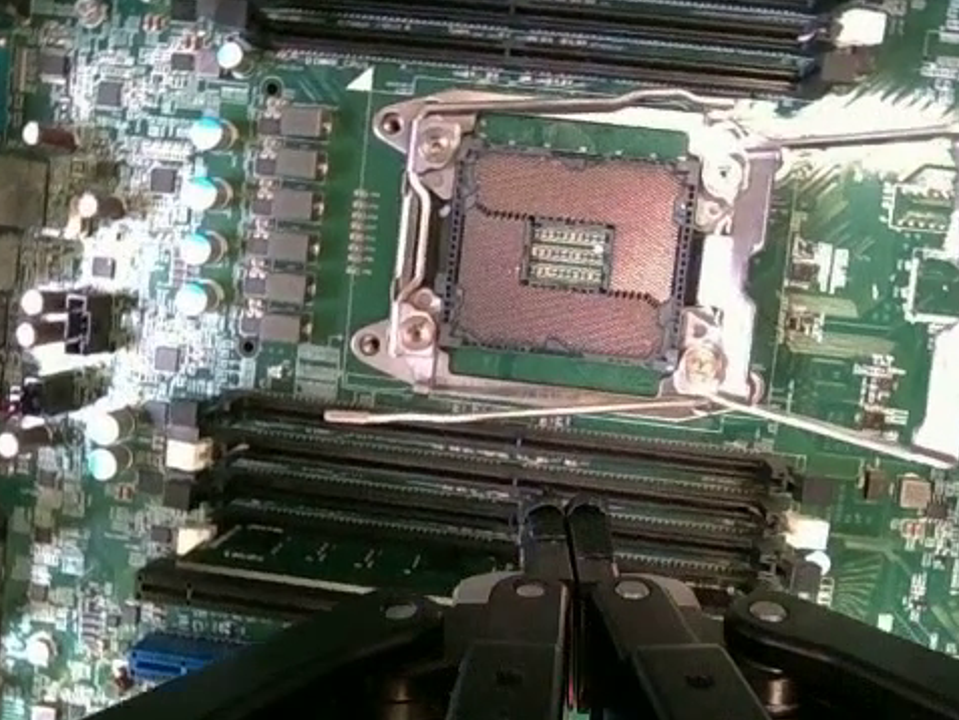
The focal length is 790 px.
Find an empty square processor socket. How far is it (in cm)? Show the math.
Location: (559, 238)
Edges: (451, 239), (687, 264)
Apparent size = sqrt((687 - 451)^2 + (264 - 239)^2) = 237 px
True size ≈ 5.8 cm
Depth = focal length * true size / apparent size = 790 * 5.8 / 237 = 19.3 cm
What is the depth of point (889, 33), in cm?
18.9
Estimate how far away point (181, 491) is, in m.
0.19
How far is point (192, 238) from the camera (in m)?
0.20
